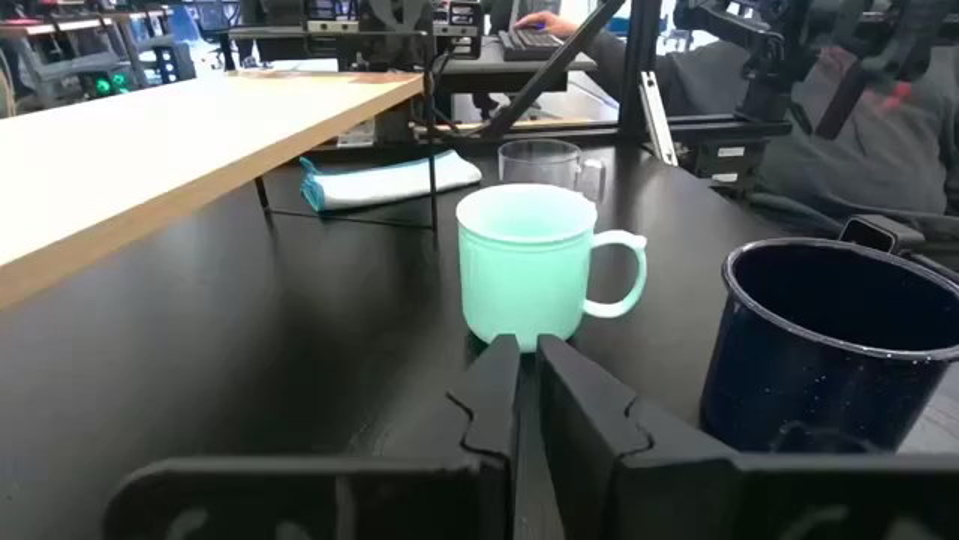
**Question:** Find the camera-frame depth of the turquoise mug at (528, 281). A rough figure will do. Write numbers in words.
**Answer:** twenty-seven centimetres

